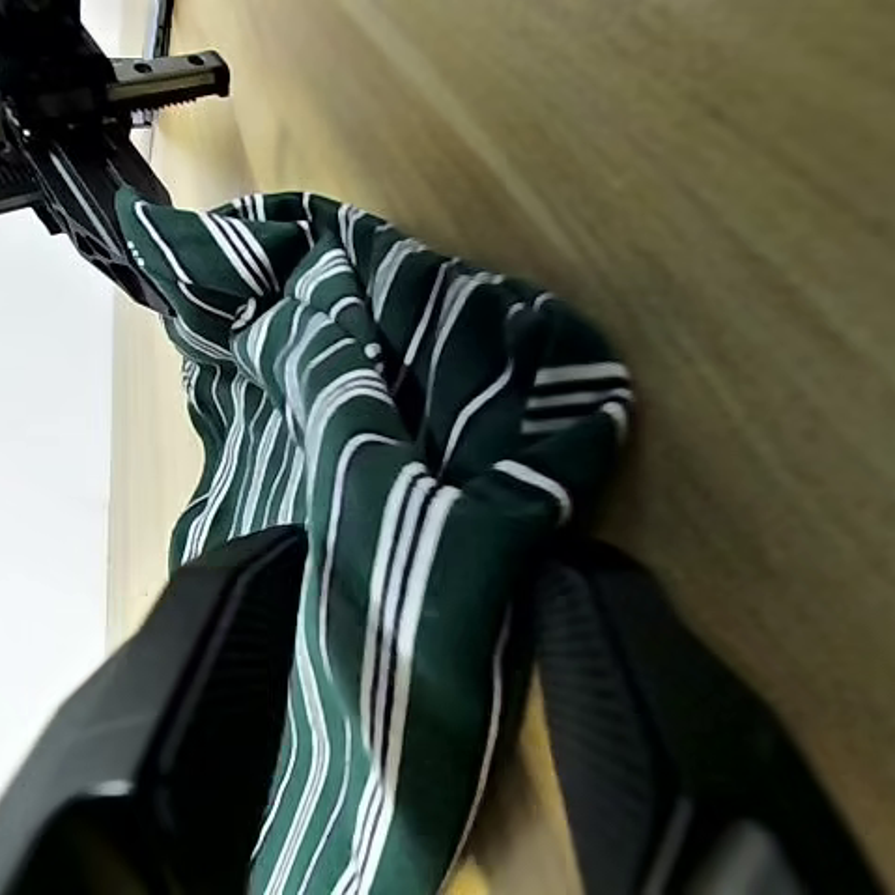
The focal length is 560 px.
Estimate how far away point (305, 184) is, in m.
0.204
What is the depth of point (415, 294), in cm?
11.4
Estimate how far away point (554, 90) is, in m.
0.103
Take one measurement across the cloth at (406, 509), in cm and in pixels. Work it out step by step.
Actual span: about 14.1 cm
Edge pixels: (361, 212), (459, 853)
Apparent span = sqrt((459 - 361)^2 + (853 - 212)^2) = 648 px
